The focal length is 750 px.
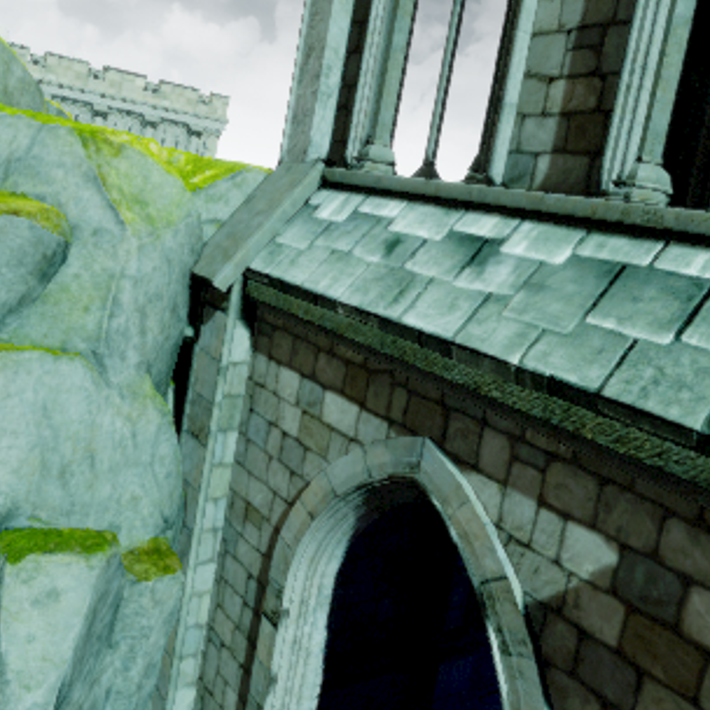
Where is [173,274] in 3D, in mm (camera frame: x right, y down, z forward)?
(-1940, -889, 7809)

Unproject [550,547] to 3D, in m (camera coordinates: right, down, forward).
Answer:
(1.29, 1.26, 5.24)

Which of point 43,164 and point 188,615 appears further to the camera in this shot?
point 188,615

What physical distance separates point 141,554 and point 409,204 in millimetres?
4411

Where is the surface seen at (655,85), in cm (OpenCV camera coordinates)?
(217, -199, 540)

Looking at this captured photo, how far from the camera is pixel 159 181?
7.72m

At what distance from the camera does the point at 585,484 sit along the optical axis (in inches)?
198

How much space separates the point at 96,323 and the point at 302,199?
2.60m

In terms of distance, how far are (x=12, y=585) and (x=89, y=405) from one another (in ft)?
5.52

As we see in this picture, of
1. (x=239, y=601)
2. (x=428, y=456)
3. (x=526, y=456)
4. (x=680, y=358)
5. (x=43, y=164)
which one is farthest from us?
(x=239, y=601)

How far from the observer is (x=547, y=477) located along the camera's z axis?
17.2 ft

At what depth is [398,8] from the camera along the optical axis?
7584 millimetres

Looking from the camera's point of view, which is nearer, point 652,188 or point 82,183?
point 652,188

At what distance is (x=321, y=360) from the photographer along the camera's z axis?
7310 mm

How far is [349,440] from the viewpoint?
6968mm

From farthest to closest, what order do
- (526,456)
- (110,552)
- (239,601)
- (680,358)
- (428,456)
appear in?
(239,601) → (110,552) → (428,456) → (526,456) → (680,358)

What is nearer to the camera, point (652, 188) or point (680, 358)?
point (680, 358)

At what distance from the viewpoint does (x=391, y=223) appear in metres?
7.07

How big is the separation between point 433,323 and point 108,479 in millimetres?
3677

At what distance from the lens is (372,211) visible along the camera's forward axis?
7398 mm

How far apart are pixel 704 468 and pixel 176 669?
22.3 feet

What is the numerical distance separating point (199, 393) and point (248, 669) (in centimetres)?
297

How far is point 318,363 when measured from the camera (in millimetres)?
7339
